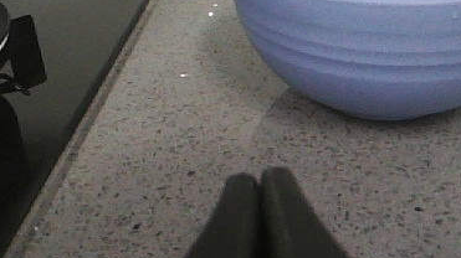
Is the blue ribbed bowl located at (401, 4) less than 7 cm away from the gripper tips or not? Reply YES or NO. NO.
